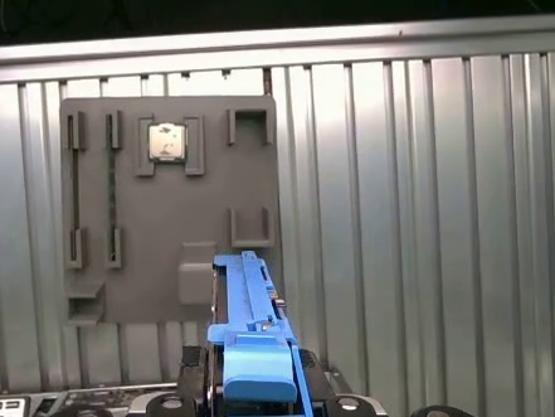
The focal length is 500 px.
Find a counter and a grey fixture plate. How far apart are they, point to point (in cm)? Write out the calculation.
Counter: pixel (448, 195), depth: about 49.5 cm
Grey fixture plate: pixel (165, 247), depth: about 48.1 cm
Difference in the image plane: about 28.5 cm
Depth difference = 49.5 - 48.1 = 1.4 cm
Distance = sqrt(difference in the image plane^2 + depth difference^2) = sqrt(28.5^2 + 1.4^2) = 28.5 cm
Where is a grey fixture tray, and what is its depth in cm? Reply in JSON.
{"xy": [135, 247], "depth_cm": 48.0}
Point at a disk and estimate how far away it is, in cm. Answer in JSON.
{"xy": [246, 295], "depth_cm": 18.3}
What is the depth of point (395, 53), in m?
0.489
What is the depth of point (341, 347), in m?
0.497
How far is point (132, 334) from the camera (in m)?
0.491
